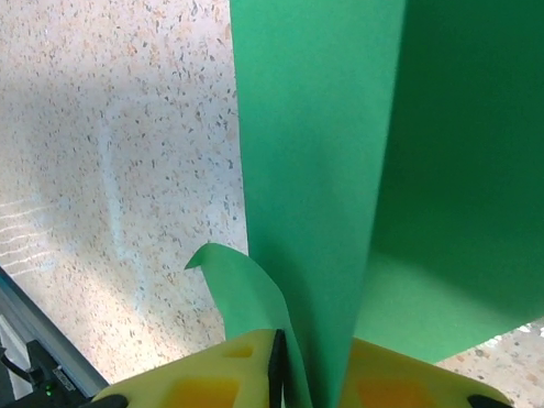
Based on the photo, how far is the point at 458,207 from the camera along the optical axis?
0.089m

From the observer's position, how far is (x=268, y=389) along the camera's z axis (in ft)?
0.219

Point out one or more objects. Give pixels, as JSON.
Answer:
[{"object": "green sheet", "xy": [397, 87]}]

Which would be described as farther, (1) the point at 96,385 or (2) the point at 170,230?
(1) the point at 96,385

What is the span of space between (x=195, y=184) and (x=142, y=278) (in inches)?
3.51

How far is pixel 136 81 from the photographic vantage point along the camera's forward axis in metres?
0.200

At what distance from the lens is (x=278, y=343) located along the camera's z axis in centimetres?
8.2

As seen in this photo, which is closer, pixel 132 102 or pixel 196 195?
pixel 196 195

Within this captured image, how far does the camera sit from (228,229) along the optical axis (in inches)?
6.90

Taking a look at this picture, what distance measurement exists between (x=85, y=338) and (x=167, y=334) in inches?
5.98

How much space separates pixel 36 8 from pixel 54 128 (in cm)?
7.5

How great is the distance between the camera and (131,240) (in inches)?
9.67

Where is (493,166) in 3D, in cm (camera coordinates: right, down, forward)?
(4.4, -0.7, 8.4)

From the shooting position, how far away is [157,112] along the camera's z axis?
19.3 cm

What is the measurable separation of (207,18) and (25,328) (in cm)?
50.3

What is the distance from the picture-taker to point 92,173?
26.4 cm

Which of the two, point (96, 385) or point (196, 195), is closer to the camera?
point (196, 195)

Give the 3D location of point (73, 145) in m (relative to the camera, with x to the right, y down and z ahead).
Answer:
(-0.126, -0.037, 0.275)
